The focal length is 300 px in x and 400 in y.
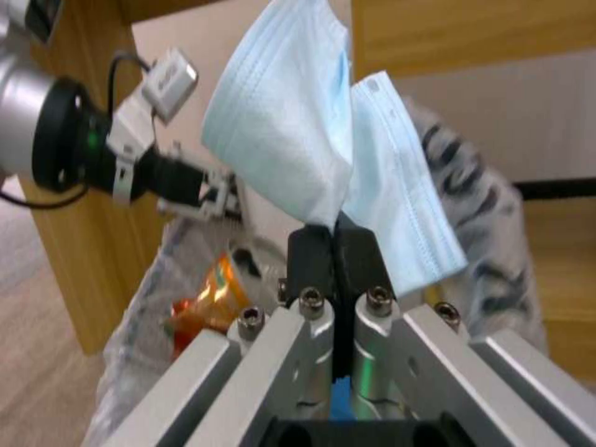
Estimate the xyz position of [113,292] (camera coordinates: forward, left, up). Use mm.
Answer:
(784, 492, -147)

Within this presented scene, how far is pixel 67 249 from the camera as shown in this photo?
0.681 metres

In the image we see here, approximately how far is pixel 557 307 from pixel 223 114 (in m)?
0.618

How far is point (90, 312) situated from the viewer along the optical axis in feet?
2.398

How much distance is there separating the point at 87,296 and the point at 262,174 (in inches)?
31.27

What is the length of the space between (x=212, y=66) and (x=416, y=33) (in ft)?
3.015

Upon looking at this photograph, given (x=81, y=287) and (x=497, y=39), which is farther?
(x=81, y=287)

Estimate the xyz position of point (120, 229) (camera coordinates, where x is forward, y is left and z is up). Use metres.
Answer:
(0.806, 0.488, -0.023)

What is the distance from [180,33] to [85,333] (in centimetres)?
84.9

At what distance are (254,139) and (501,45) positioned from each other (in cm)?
43.9

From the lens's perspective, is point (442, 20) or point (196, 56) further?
point (196, 56)

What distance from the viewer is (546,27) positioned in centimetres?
39.4

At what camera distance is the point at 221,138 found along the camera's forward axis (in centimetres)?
12.5

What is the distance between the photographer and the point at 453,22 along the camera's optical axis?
416 millimetres

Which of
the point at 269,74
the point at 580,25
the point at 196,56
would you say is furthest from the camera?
the point at 196,56

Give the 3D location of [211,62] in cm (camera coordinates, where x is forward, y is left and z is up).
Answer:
(115.3, 34.1, 45.2)

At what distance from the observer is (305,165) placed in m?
0.125

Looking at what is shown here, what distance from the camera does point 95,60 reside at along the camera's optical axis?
0.742 metres

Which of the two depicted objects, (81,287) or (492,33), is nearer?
(492,33)

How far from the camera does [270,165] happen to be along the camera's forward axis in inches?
5.00

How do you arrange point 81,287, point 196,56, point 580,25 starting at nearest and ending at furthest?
point 580,25 < point 81,287 < point 196,56

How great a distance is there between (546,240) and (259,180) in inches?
29.09

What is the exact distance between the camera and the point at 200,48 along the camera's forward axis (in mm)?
1144
